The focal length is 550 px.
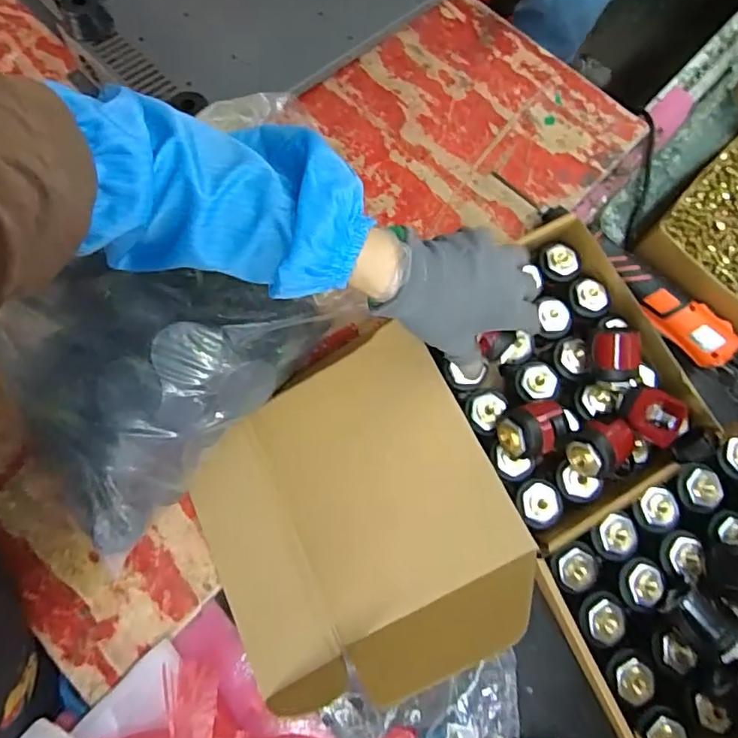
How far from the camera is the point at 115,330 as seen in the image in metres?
0.413

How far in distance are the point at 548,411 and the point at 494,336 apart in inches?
3.07

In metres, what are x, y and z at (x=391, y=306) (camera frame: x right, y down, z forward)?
(0.016, -0.044, 0.363)

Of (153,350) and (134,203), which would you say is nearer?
(134,203)

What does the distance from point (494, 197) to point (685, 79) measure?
32.6 cm

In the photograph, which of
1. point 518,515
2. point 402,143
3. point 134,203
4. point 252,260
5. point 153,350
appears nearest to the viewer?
point 134,203

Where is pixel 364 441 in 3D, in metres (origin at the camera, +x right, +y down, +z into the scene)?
(-0.002, 0.065, 0.533)

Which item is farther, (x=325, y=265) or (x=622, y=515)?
(x=622, y=515)

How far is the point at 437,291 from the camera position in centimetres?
36.1

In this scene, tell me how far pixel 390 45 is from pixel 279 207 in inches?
17.05

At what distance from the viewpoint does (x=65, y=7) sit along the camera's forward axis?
1.806 ft

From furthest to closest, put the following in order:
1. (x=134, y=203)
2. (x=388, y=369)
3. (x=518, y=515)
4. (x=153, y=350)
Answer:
(x=388, y=369) > (x=518, y=515) > (x=153, y=350) > (x=134, y=203)

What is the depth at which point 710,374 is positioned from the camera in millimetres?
562

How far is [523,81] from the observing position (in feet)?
2.044

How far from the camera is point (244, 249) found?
351mm

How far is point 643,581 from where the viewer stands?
0.484 m

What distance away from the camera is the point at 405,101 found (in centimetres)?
61.8

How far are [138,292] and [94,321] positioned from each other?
0.120ft

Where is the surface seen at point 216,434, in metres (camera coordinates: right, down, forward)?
(-0.118, 0.048, 0.450)

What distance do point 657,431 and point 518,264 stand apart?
193 millimetres

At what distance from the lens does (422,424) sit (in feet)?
1.704

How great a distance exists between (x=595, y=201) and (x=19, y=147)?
1.839 ft

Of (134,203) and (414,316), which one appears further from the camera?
(414,316)
